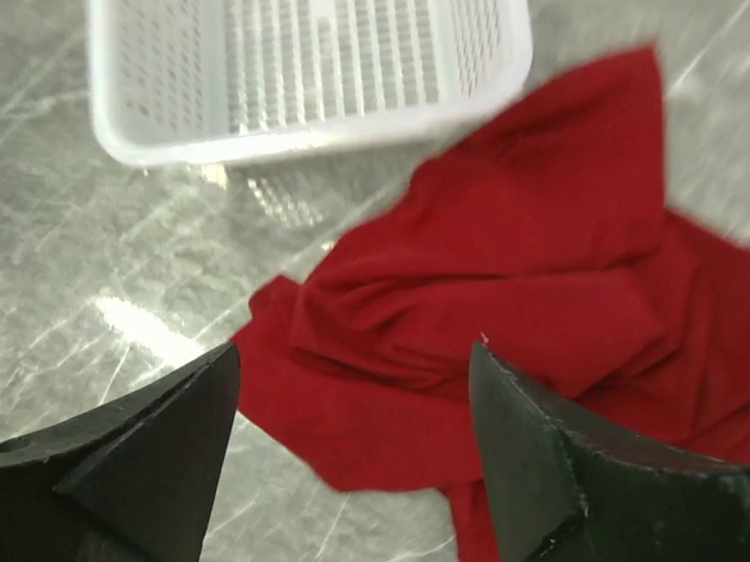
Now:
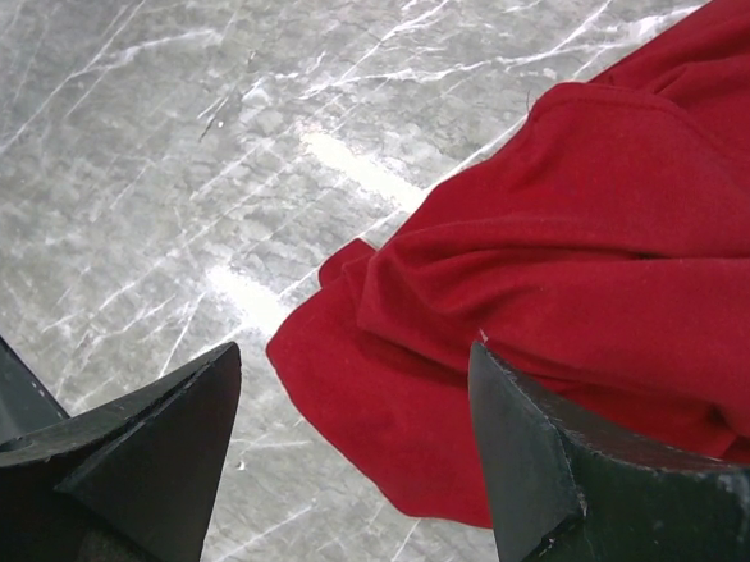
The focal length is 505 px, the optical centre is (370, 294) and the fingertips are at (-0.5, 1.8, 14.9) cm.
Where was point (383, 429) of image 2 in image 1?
[317, 424]
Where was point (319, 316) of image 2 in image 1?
[257, 338]
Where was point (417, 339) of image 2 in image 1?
[339, 350]
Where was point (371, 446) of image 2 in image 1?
[308, 438]
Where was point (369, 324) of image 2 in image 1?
[299, 341]
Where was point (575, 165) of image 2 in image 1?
[446, 215]
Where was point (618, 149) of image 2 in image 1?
[475, 202]
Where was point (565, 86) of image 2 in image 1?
[435, 157]
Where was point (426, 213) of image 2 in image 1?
[338, 251]
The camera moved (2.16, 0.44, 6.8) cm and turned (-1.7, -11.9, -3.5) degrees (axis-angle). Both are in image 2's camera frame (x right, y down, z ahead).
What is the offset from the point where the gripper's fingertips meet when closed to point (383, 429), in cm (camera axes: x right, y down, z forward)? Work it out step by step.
Same point in image 1: (317, 424)
Lens distortion: small
With the camera's turn undone = (317, 424) rotated by (1.7, 11.9, 3.5) degrees = (415, 408)
Disparity in x = 415 - 383 = 32 px
Pixels from centre = 415 - 370 = 45 px
Depth = (focal length · move right - pixels from centre · move ahead) / disparity = (505 · 2.16 - 45 · 6.8) / 32 = (1090.8 - 306) / 32 = 784.8 / 32 = 24.5 cm
Right of the camera = (x - centre x) · depth / focal length = (383 - 370) · 24.5 / 505 = 0.6 cm
Down from the camera = (y - centre y) · depth / focal length = (429 - 294) · 24.5 / 505 = 6.5 cm
Offset = (right, down, depth) - fingertips = (0.6, 6.5, 24.5) - (-0.5, 1.8, 14.9) = (1.1, 4.7, 9.6) cm
Would the fingertips close on that exact spot? no
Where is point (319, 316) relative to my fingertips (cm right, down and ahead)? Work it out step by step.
Same point in image 1: (257, 338)
Lens distortion: small
With the camera's turn undone = (257, 338) rotated by (1.7, 11.9, 3.5) degrees = (362, 318)
Disparity in x = 362 - 319 = 43 px
Pixels from centre = 362 - 370 = -8 px
Depth = (focal length · move right - pixels from centre · move ahead) / disparity = (505 · 2.16 - (-8) · 6.8) / 43 = (1090.8 - (-54.4)) / 43 = 1145.2 / 43 = 26.6 cm
Right of the camera = (x - centre x) · depth / focal length = (319 - 370) · 26.6 / 505 = -2.7 cm
Down from the camera = (y - centre y) · depth / focal length = (316 - 294) · 26.6 / 505 = 1.2 cm
Offset = (right, down, depth) - fingertips = (-2.7, 1.2, 26.6) - (-0.5, 1.8, 14.9) = (-2.2, -0.6, 11.7) cm
Would the fingertips close on that exact spot? no
